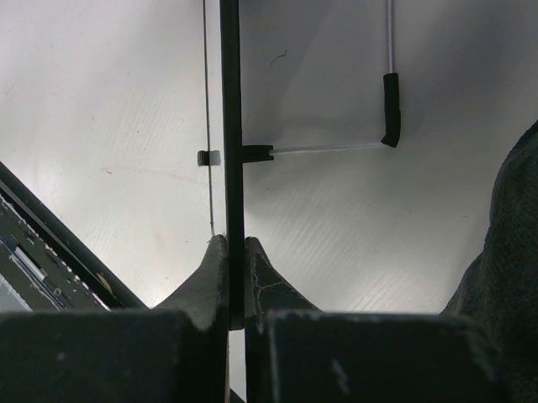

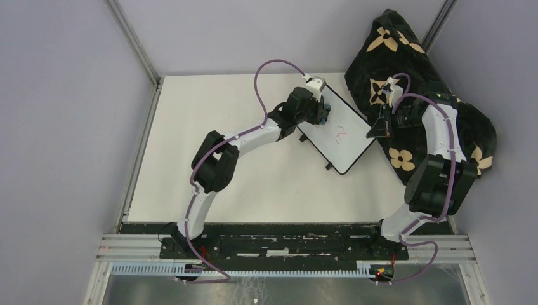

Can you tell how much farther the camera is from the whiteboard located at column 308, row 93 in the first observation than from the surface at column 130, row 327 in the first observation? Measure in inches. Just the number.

10.6

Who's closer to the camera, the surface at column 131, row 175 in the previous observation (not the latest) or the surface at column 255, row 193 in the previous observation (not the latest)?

surface at column 255, row 193 in the previous observation (not the latest)

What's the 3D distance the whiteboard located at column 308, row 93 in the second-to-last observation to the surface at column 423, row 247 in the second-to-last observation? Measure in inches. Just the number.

6.0

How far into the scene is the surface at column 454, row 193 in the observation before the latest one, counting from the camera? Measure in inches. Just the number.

10.7

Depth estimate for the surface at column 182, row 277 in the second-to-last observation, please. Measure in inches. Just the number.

15.2

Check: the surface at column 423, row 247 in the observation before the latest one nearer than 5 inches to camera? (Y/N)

N

